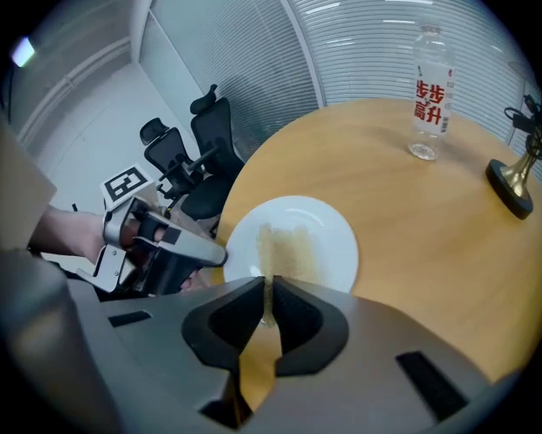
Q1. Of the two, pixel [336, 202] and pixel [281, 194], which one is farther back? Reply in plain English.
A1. Pixel [281, 194] is more distant.

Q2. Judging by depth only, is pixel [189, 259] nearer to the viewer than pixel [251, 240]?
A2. yes

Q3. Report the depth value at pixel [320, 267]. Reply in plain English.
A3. Close to 131 millimeters.

